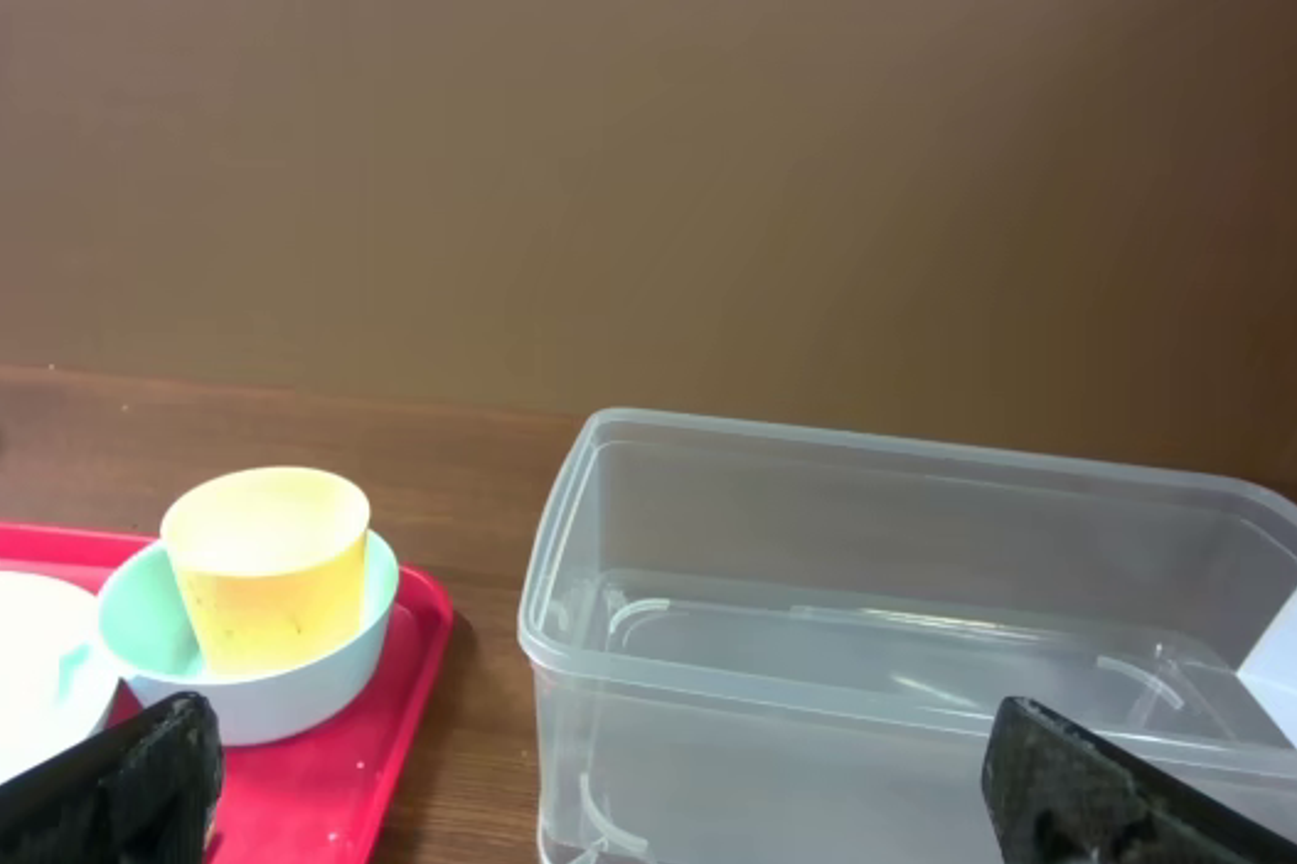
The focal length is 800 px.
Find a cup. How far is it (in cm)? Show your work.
Pixel: (262, 530)
Opposite edges: (183, 595), (366, 535)
Size in pixels = √((366 − 183)² + (595 − 535)²) = 193 px
Real size ≈ 7.2 cm
Depth = focal length × real size ÷ size in pixels = 800 × 7.2 ÷ 193 = 29.8 cm
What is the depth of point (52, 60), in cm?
54.1
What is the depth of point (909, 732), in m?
0.223
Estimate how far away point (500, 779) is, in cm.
31.5
